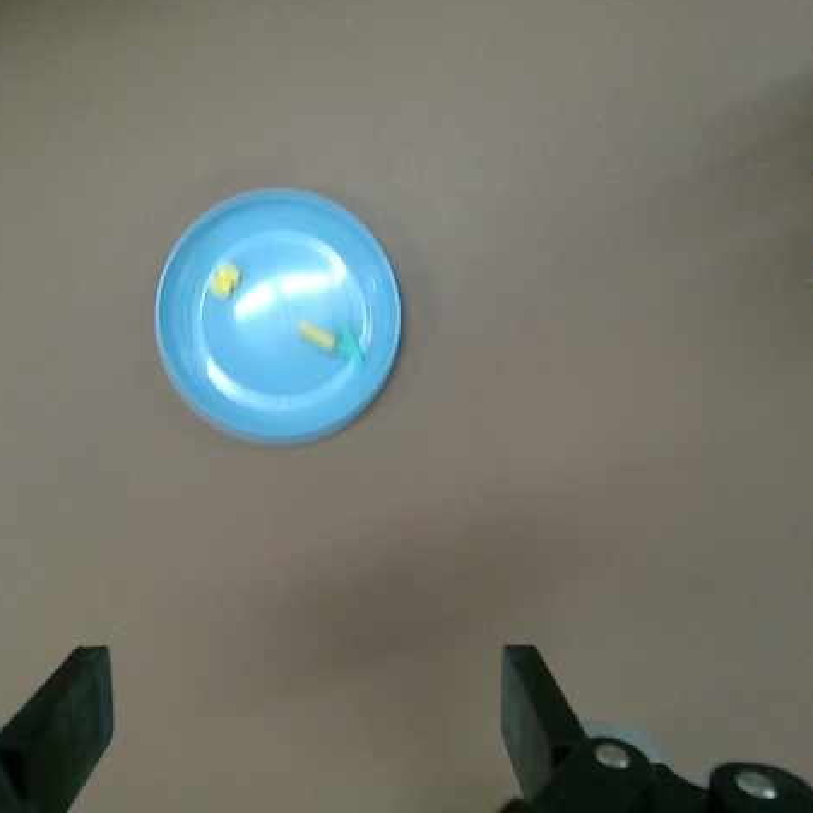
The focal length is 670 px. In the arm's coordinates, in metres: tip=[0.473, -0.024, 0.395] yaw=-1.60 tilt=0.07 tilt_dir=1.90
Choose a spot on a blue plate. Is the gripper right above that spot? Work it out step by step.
Blue plate: pixel (279, 295)
Spot straight below the gripper: (368, 430)
Offset right in the picture ≈ -0.071 m
Offset up in the picture ≈ 0.114 m
Picture right, in the arm's axes = (cos(yaw), sin(yaw)) = (cos(-1.60), sin(-1.60)) = (-0.029, -1.000)
Picture up, in the arm's axes = (-sin(yaw), cos(yaw)) = (1.000, -0.029)
Move = offset right · picture right + offset up · picture up = -0.071 · (-0.029, -1.000) + 0.114 · (1.000, -0.029) = (0.116, 0.068) m
Target = tip + move = (0.473, -0.024) + (0.116, 0.068) = (0.589, 0.044) m
Length of the move = √(0.116² + 0.068²) = 0.134 m
Lined up (within 0.02 m)? 0.134 ≥ 0.02, so no
